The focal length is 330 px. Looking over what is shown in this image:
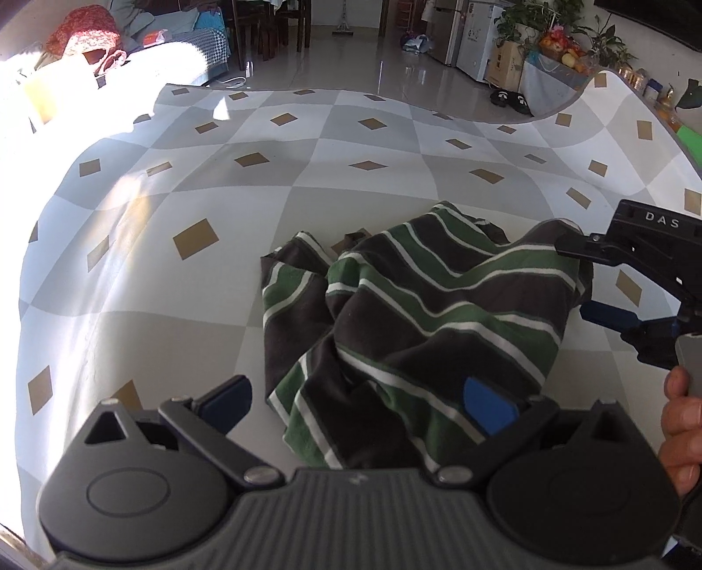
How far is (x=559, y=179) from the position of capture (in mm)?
455

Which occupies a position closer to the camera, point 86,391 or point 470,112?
point 86,391

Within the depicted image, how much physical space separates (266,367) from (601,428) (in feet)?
0.634

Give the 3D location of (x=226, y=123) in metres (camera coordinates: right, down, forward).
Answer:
(-0.270, -0.365, 0.556)

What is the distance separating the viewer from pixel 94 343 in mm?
228

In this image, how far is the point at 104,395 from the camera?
19.6cm

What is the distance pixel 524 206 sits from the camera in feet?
1.254

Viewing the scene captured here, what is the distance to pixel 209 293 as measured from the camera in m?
0.262

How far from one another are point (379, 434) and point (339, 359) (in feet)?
0.159

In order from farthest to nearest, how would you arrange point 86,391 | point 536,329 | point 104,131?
1. point 104,131
2. point 86,391
3. point 536,329

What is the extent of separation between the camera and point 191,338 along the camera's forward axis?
0.767 ft

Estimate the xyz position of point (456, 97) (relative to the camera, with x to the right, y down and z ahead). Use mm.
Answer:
(629, -1318, 1740)

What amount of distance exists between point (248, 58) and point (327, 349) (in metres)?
2.522

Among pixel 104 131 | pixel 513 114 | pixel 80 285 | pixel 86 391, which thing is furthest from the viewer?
pixel 513 114

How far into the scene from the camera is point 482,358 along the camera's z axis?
0.170 metres

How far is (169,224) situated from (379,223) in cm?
23.4

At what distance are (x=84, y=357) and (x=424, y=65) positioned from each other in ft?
10.378

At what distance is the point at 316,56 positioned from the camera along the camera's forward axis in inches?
86.60

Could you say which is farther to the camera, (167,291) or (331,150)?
(331,150)

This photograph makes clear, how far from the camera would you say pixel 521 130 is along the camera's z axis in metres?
0.679

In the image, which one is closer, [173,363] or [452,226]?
[173,363]

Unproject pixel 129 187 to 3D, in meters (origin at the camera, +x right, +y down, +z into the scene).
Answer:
(-0.359, -0.182, 0.397)

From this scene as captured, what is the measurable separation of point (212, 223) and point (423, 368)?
0.267 meters
